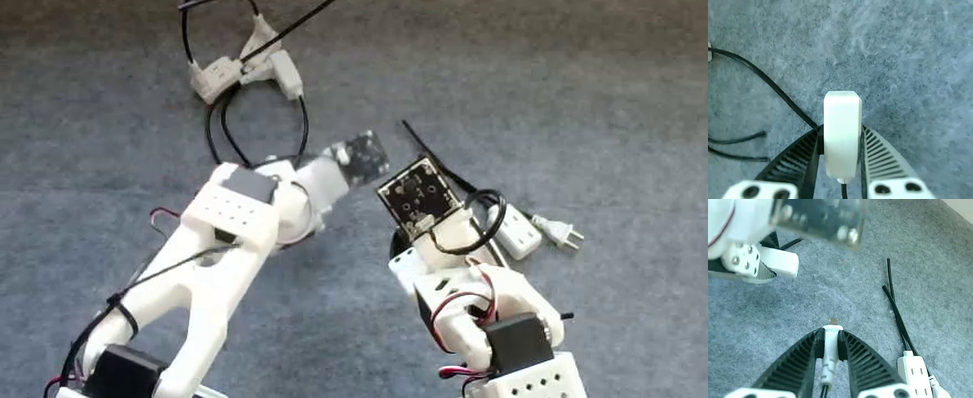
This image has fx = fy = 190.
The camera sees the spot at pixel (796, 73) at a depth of 0.163 m.
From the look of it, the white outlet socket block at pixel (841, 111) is 0.099 m from the camera.
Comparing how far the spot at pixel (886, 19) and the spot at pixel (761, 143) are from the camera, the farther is the spot at pixel (761, 143).
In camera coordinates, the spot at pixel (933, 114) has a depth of 0.137 m.
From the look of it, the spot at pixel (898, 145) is 0.148 m from the camera.
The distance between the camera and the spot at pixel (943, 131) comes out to 0.136 m.
